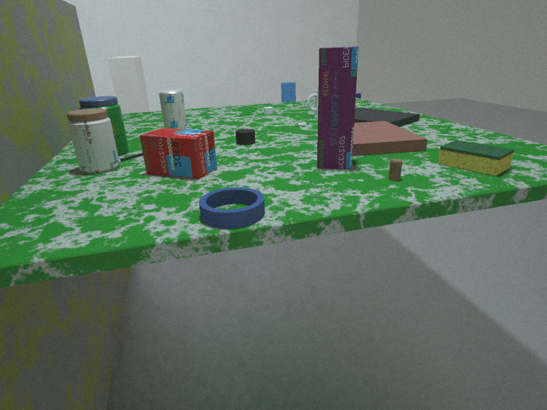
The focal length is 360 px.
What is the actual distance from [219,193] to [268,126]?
0.616 m

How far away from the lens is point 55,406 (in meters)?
0.685

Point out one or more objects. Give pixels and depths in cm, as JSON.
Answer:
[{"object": "jar", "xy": [93, 140], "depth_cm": 70.1}, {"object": "box", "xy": [384, 139], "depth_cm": 79.9}]

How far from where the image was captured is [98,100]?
0.786 meters

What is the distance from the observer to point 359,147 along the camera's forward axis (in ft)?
2.557

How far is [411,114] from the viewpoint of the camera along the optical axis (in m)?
1.105

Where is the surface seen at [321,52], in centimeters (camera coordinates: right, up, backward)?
(8.5, 27.0, -62.8)

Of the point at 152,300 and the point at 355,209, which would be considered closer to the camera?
the point at 355,209

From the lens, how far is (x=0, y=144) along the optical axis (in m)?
0.615

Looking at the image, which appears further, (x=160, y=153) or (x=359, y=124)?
(x=359, y=124)

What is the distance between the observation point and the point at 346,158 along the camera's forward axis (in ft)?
2.289

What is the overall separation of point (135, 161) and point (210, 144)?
214 mm

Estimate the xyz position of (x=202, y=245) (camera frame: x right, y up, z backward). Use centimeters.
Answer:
(-9.6, -5.4, -47.7)

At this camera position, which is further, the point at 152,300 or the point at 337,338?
the point at 152,300

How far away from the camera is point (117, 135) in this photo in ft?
2.727

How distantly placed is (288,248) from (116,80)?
113.1 cm

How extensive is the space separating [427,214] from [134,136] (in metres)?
0.839

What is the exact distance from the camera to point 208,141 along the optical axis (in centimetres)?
69.0
